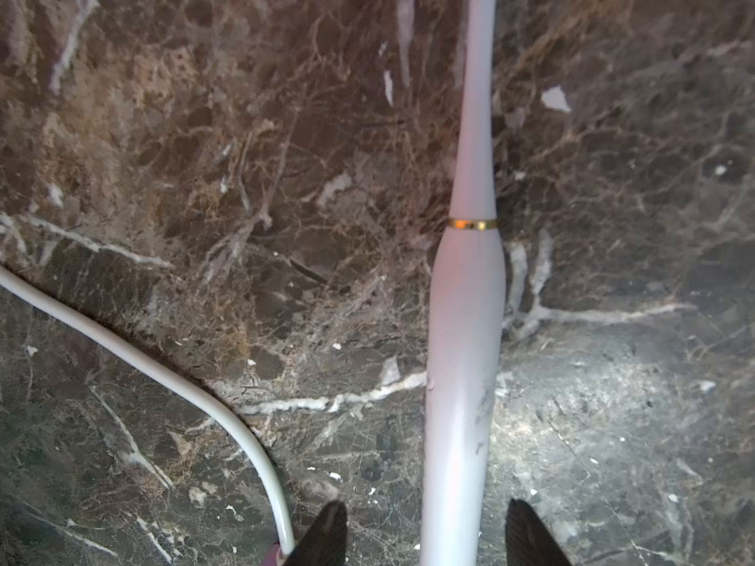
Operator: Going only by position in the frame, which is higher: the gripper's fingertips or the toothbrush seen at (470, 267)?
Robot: the toothbrush seen at (470, 267)
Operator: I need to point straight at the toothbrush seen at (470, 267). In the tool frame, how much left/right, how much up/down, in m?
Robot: 0.013 to the right, 0.055 up
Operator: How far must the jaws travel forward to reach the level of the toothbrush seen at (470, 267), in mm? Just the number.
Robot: 35
